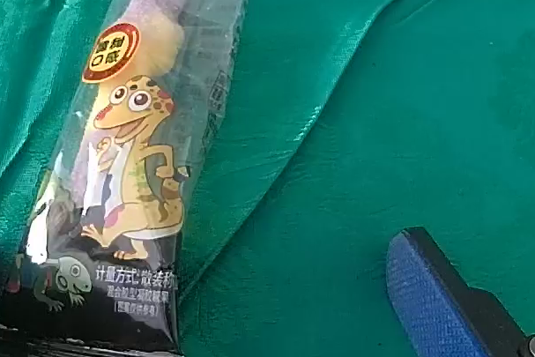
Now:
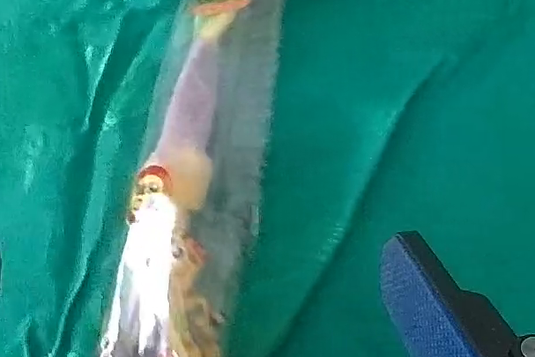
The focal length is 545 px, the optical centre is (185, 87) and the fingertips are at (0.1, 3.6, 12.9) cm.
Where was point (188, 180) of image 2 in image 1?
[157, 40]
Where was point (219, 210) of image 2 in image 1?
[188, 71]
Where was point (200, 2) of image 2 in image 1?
out of view
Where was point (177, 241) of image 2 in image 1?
[141, 87]
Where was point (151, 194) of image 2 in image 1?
[114, 49]
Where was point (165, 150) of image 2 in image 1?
[134, 13]
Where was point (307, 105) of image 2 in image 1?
[281, 1]
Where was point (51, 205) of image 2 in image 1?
out of view
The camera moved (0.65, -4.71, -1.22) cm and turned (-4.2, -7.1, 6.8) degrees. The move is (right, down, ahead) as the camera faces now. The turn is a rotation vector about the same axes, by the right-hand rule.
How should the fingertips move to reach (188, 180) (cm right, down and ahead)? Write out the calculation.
Same point in image 1: (157, 40)
Lens distortion: small
With the camera's turn undone = (157, 40) rotated by (4.2, 7.1, -6.8) degrees = (217, -1)
Parallax in y = -1 − 180 = -181 px
Pixels from centre = -1 − 87 = -88 px
Depth = (focal length × move down − pixels from centre × move ahead) ÷ parallax = (545 × (-4.71) − (-88) × (-1.22)) ÷ (-181) = (-2566.95 − 107.36) ÷ (-181) = -2674.31 ÷ (-181) = 14.8 cm
Right of the camera = (x − centre x) × depth ÷ focal length = (188 − 185) × 14.8 ÷ 545 = 0.1 cm
Down from the camera = (y − centre y) × depth ÷ focal length = (180 − 87) × 14.8 ÷ 545 = 2.5 cm
From the fingertips = (right, down, depth) − fingertips = (0.1, 2.5, 14.8) − (0.1, 3.6, 12.9) = (0.0, -1.1, 1.9) cm
Is that point where the fingertips would close? no
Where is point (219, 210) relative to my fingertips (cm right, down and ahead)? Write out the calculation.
Same point in image 1: (188, 71)
Lens distortion: small
With the camera's turn undone = (188, 71) rotated by (4.2, 7.1, -6.8) degrees = (252, 26)
Parallax in y = 26 − 210 = -184 px
Pixels from centre = 26 − 87 = -61 px
Depth = (focal length × move down − pixels from centre × move ahead) ÷ parallax = (545 × (-4.71) − (-61) × (-1.22)) ÷ (-184) = (-2566.95 − 74.42) ÷ (-184) = -2641.37 ÷ (-184) = 14.4 cm
Right of the camera = (x − centre x) × depth ÷ focal length = (219 − 185) × 14.4 ÷ 545 = 0.9 cm
Down from the camera = (y − centre y) × depth ÷ focal length = (210 − 87) × 14.4 ÷ 545 = 3.2 cm
From the fingertips = (right, down, depth) − fingertips = (0.9, 3.2, 14.4) − (0.1, 3.6, 12.9) = (0.8, -0.4, 1.5) cm
Is that point where the fingertips would close? maybe
